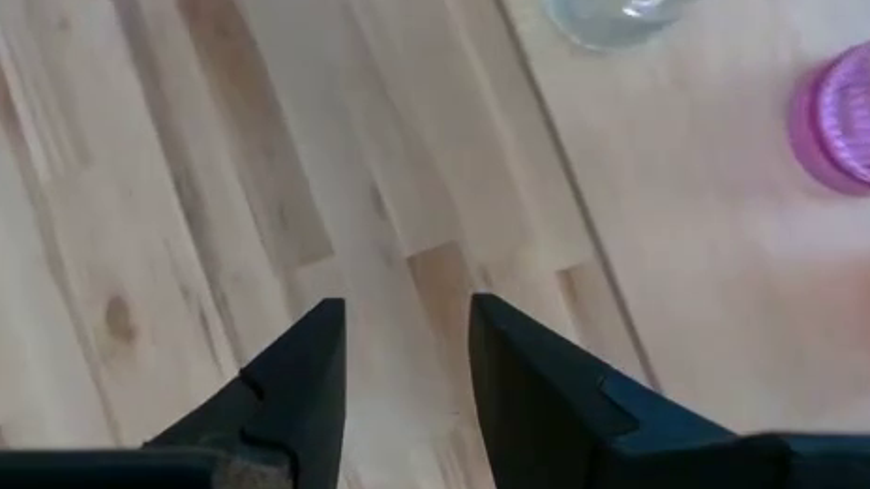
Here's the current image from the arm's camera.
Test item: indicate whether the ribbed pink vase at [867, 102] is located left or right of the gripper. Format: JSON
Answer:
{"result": "right"}
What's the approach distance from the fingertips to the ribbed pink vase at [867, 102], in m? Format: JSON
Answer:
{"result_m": 0.141}
